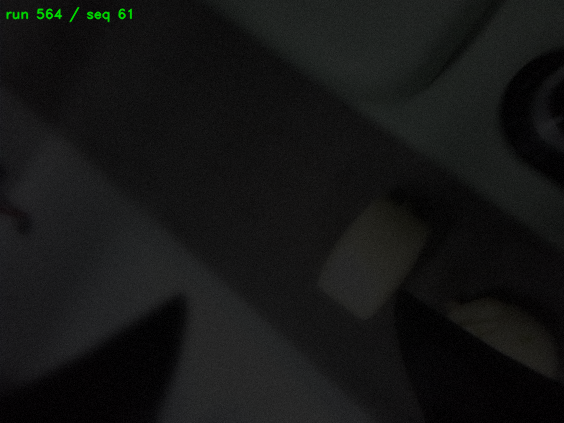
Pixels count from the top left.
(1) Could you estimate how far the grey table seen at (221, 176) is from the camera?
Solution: 27.4 centimetres.
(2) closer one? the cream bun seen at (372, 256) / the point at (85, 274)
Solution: The cream bun seen at (372, 256).
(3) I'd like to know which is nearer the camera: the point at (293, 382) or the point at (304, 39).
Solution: The point at (304, 39).
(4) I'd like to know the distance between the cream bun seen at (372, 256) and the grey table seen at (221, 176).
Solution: 12.4 centimetres.
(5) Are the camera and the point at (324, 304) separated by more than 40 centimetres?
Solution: No.
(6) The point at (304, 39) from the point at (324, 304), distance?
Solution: 15.7 centimetres.
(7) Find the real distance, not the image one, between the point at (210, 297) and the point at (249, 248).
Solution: 4.7 centimetres.
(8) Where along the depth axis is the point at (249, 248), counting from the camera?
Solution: 26.8 centimetres.
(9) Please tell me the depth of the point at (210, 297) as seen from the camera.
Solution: 27.9 centimetres.
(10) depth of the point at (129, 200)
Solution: 30.3 centimetres.
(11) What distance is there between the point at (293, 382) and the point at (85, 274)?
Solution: 18.6 centimetres.
